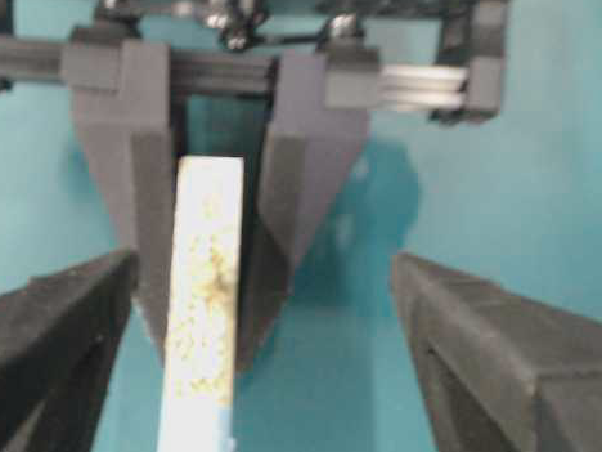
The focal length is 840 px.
> the spot at pixel (320,193) vs the spot at pixel (308,402), which is further away
A. the spot at pixel (320,193)
B. the spot at pixel (308,402)
B. the spot at pixel (308,402)
> Which is further into the scene, the spot at pixel (360,67) or the spot at pixel (570,108)?
A. the spot at pixel (570,108)
B. the spot at pixel (360,67)
A. the spot at pixel (570,108)
> I need to know: is the spot at pixel (555,138) over 5in from the camera?
A. Yes
B. No
A. Yes
> The spot at pixel (129,93) — depth?
A. 17in
B. 8in
B. 8in
> Does the spot at pixel (296,111) sit beyond the 20in mark from the camera?
A. No
B. Yes
A. No
> How far from the spot at pixel (555,138) is the spot at pixel (308,402)?
A. 2in
B. 1in
C. 5in
D. 3in
C. 5in
> What's the distance between the spot at pixel (320,193) and the spot at pixel (129,93)?
A. 8in
B. 4in
C. 15in
D. 2in
D. 2in
> How far do you reckon the spot at pixel (570,108) is from the spot at pixel (360,67)?
A. 5in
B. 1in
C. 2in
D. 3in
A. 5in
